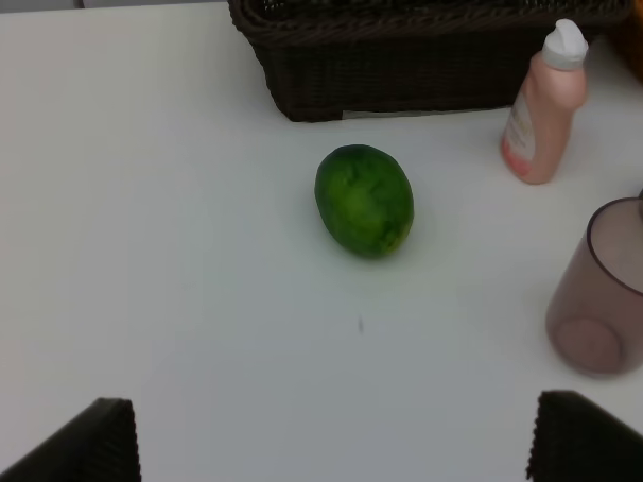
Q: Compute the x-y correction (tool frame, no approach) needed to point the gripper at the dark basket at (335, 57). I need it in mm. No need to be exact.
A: 13 to the right and 25 up
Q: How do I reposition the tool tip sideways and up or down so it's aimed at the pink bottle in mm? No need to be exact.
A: 154 to the right and 8 up
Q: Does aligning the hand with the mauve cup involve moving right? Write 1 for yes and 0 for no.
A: 1
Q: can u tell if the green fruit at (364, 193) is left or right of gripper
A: right
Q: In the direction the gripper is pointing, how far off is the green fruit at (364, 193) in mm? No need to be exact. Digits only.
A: 303
